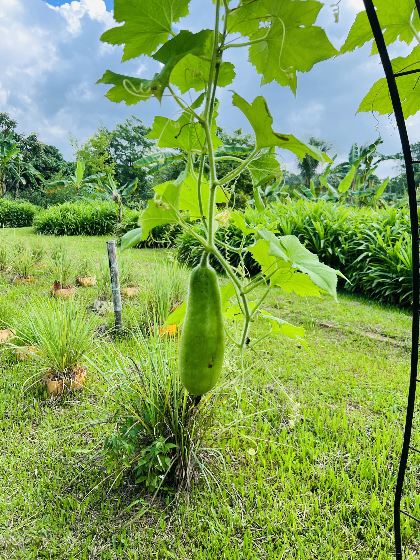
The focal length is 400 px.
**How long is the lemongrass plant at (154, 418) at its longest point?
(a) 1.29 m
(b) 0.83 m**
(b) 0.83 m

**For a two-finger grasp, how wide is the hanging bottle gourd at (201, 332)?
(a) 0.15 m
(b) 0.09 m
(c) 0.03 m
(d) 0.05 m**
(b) 0.09 m

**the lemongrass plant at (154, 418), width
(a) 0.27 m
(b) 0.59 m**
(b) 0.59 m

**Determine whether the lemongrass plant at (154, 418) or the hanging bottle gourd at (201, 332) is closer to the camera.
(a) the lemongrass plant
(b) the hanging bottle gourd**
(b) the hanging bottle gourd

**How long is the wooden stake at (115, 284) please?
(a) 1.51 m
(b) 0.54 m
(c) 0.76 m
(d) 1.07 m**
(c) 0.76 m

